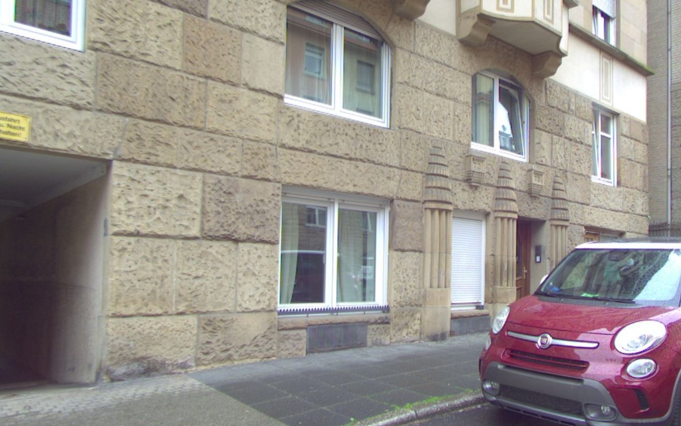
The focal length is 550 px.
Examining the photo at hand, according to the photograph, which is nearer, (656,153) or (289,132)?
(289,132)

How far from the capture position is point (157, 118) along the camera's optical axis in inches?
251

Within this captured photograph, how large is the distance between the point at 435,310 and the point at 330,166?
9.34 ft

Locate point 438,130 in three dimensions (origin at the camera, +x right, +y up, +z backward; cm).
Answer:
(164, 130, -919)

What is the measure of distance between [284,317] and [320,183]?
1.81 metres

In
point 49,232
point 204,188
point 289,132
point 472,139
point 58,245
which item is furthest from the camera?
point 472,139

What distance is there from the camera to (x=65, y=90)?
5.81 m

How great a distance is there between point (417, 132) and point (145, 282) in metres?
4.76

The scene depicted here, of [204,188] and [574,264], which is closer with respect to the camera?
[574,264]

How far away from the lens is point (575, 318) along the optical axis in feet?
14.0

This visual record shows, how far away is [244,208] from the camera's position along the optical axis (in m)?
6.92

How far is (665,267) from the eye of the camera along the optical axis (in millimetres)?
6936

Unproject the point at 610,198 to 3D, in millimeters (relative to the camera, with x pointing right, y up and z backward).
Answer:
(6434, 322, -12823)

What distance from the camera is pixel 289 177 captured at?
290 inches

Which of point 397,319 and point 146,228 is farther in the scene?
point 397,319

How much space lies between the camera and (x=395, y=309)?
8.36 meters

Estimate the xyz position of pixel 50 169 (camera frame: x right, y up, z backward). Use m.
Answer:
(-3.56, 0.51, -7.06)

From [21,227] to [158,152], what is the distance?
5.65 metres

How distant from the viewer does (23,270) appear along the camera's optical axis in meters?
10.2

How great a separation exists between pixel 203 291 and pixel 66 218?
2449mm

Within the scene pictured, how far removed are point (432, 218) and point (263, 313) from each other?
10.8 feet

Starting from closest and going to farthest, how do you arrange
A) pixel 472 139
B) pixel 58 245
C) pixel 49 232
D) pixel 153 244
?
pixel 153 244
pixel 58 245
pixel 49 232
pixel 472 139

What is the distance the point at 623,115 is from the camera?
13394 mm
